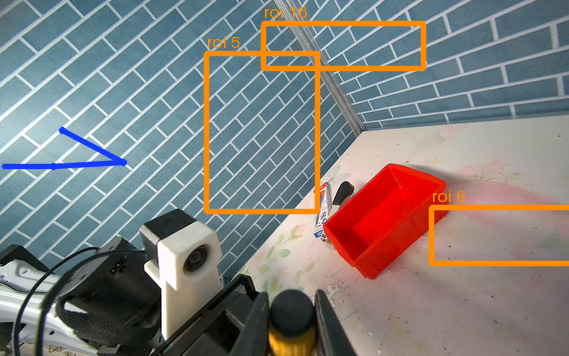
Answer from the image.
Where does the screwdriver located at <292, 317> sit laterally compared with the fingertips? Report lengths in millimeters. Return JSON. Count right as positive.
{"right_mm": 3}
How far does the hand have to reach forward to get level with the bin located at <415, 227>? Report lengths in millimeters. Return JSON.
{"value_mm": 201}
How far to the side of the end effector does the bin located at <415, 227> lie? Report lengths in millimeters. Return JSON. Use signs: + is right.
{"right_mm": 214}
